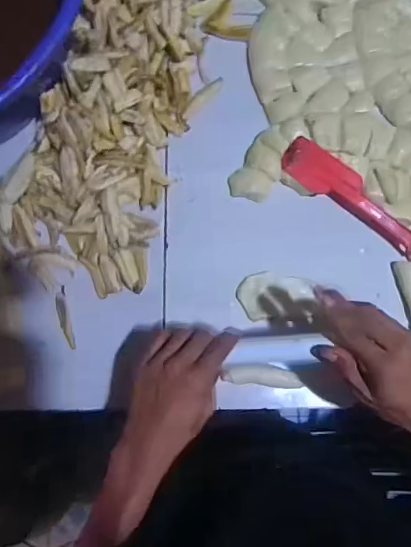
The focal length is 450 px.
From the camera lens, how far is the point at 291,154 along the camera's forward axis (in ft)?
1.75

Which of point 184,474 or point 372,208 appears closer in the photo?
point 184,474

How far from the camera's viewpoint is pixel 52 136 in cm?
49.6

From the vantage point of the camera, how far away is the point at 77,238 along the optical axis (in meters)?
0.53

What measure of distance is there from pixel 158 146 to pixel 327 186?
207mm

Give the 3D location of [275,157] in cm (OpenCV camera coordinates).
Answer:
(8.4, -13.9, 53.9)

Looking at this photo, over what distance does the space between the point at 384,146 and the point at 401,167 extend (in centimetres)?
3.5

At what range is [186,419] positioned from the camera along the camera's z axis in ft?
1.28

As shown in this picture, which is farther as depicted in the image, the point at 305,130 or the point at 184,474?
the point at 305,130

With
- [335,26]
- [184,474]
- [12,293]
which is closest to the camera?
[184,474]

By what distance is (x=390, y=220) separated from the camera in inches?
20.69

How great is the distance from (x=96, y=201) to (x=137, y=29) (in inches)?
8.54

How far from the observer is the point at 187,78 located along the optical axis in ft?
1.81

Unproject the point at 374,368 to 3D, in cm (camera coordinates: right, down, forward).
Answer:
(15.1, 8.5, 39.4)

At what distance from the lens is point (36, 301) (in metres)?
0.51

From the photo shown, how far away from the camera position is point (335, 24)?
56.6 cm

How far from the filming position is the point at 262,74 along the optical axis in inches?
21.94

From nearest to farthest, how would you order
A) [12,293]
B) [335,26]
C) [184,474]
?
[184,474]
[12,293]
[335,26]

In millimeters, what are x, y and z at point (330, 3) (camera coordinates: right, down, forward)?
(159, -342, 572)

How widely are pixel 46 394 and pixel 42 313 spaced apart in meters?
0.09

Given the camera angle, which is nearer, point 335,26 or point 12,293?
point 12,293

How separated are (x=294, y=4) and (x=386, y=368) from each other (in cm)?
46.4

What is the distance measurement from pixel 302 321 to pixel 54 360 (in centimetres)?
29.6
